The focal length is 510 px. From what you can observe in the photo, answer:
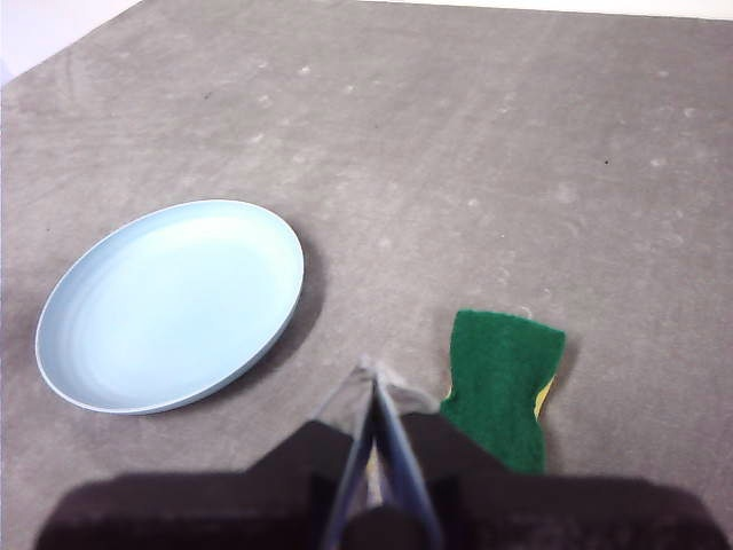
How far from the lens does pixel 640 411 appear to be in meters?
0.304

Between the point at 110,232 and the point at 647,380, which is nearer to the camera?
the point at 647,380

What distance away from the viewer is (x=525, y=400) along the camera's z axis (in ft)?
0.950

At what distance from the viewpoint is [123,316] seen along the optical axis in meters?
0.406

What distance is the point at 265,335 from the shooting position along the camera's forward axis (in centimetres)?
37.1

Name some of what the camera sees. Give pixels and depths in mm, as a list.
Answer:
- cloth [501,385]: 290 mm
- plate [172,304]: 408 mm

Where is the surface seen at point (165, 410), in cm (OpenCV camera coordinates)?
(-14.2, 9.3, 35.0)

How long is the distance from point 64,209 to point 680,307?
0.551m

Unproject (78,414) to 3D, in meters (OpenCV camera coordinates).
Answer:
(-0.205, 0.097, 0.358)

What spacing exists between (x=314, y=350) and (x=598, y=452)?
19.0 cm

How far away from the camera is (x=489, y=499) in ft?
0.181

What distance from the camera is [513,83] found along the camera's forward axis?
56.0 cm

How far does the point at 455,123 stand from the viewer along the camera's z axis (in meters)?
0.525

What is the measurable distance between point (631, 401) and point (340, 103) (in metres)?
0.428

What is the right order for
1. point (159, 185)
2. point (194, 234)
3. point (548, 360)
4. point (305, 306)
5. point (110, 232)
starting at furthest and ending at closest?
1. point (159, 185)
2. point (110, 232)
3. point (194, 234)
4. point (305, 306)
5. point (548, 360)

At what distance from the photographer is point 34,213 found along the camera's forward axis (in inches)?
20.53

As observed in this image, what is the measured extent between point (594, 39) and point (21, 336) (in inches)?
25.54

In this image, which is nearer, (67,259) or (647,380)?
(647,380)
